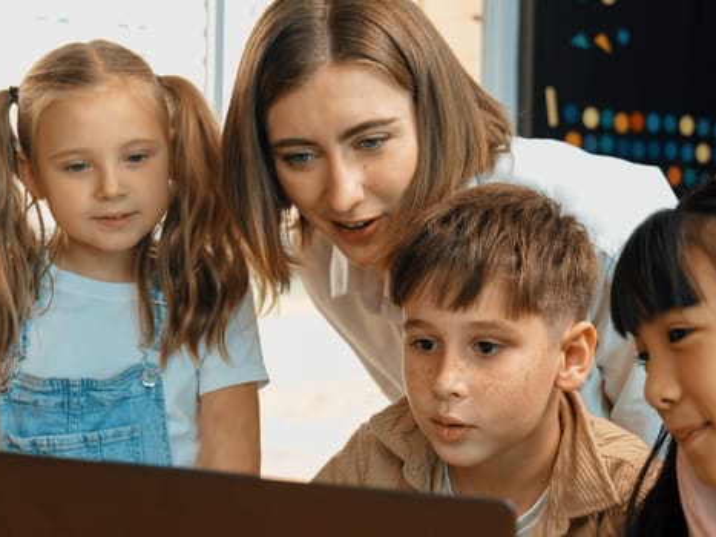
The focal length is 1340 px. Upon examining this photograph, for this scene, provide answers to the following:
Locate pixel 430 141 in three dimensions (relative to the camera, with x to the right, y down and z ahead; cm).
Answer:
(9, -15, 163)

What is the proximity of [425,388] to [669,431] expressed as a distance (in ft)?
0.88

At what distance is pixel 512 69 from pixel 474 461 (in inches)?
85.7

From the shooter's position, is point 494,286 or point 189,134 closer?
point 494,286

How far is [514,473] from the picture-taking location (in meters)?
1.47

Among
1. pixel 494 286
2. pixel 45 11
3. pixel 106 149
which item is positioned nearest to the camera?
pixel 494 286

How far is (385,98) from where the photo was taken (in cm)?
160

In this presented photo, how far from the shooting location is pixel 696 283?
1181 millimetres

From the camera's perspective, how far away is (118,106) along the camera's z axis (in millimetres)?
1711

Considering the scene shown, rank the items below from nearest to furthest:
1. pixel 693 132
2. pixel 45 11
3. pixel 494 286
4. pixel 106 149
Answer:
pixel 494 286 → pixel 106 149 → pixel 45 11 → pixel 693 132

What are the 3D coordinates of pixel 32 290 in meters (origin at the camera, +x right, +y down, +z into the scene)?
(-0.43, 0.03, 1.78)

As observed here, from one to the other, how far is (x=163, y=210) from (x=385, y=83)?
1.14 feet

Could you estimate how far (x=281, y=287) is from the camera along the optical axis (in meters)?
1.81

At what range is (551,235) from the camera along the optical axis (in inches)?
58.2

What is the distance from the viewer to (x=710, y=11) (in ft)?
12.2

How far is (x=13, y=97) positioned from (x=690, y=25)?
2.37 meters

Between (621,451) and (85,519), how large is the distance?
80cm

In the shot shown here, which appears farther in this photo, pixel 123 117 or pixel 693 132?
pixel 693 132

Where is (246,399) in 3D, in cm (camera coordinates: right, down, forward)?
(-15, 17, 178)

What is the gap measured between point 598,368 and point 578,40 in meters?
1.88

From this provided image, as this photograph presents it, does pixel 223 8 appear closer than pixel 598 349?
No

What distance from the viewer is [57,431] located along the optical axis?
1.69 meters

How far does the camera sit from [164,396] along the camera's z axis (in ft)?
5.67
